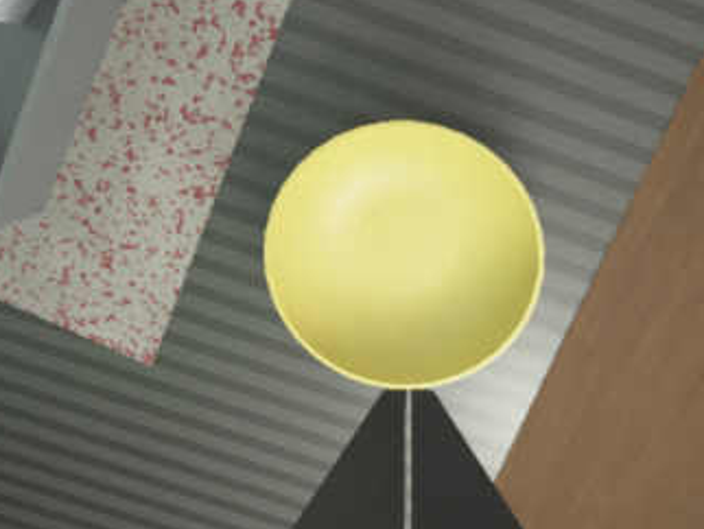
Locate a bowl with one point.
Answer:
(403,254)

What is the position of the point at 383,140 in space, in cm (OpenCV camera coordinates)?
(2.2, -8.0, 39.9)

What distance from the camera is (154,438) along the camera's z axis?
1.729ft

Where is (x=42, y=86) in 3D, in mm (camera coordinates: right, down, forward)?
(-185, -107, 389)

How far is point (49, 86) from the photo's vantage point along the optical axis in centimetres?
39.5

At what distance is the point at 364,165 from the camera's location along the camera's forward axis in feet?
1.37

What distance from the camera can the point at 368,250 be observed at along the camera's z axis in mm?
447

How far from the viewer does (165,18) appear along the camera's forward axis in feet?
1.38

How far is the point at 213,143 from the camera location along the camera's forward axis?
44.2 cm

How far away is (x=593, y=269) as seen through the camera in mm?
432

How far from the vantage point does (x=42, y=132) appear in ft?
1.36
